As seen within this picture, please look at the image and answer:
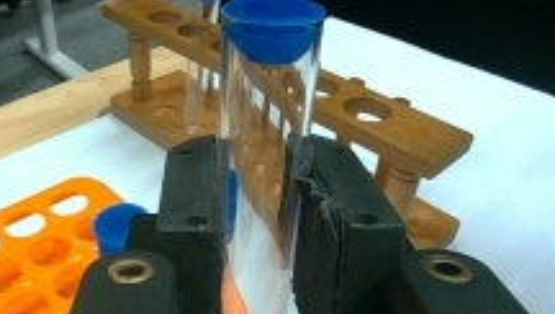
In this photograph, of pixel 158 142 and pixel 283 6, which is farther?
pixel 158 142

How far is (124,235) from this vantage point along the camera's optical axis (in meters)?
0.143

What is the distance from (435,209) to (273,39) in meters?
0.277

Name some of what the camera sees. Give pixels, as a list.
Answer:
- clear test tube [263, 243]

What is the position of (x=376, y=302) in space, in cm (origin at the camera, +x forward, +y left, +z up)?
(7.8, -1.3, -2.0)

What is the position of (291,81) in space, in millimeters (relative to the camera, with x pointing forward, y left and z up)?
(70, -2, 9)

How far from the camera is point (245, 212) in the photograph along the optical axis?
0.264ft

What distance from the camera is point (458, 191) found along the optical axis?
366 mm

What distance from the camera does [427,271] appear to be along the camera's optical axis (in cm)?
7.3

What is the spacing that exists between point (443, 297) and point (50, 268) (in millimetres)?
190

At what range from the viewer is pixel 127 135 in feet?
1.266

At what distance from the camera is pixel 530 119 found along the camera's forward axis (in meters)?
0.446

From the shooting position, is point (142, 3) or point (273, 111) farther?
point (142, 3)

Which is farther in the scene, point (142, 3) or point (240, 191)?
point (142, 3)

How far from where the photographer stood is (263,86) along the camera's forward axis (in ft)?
0.231

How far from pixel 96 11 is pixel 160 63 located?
1831mm

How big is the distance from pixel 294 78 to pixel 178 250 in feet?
0.090

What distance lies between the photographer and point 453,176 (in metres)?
0.377
